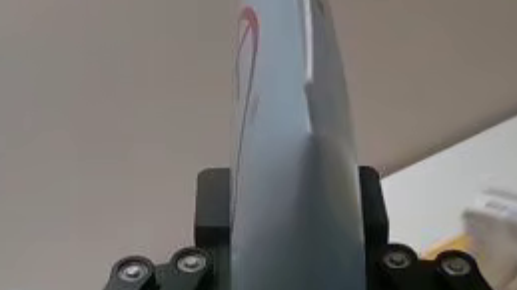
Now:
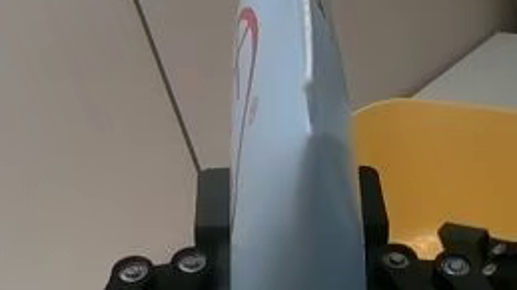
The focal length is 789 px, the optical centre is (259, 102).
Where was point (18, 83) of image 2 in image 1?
out of view
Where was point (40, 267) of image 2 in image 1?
[385, 91]
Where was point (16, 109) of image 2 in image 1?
out of view
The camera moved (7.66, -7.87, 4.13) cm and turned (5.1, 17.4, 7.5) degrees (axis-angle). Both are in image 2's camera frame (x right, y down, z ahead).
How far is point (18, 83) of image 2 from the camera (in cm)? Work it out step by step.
Match in image 1: out of view, so can't triangulate
Depth ≈ 56.5 cm
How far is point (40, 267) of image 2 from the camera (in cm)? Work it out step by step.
Match in image 1: (385, 91)
Lens distortion: small
Corrected for the turn = (385, 91) rotated by (-5.1, -17.4, -7.5) degrees = (146, 161)
Shift in x = 146 - 40 = 106 px
Pixels from centre = 146 - 259 = -113 px
Depth = (focal length · move right - pixels from centre · move ahead) / shift = (789 · 7.66 - (-113) · 4.13) / 106 = (6043.74 - (-466.69)) / 106 = 6510.43 / 106 = 61.4 cm
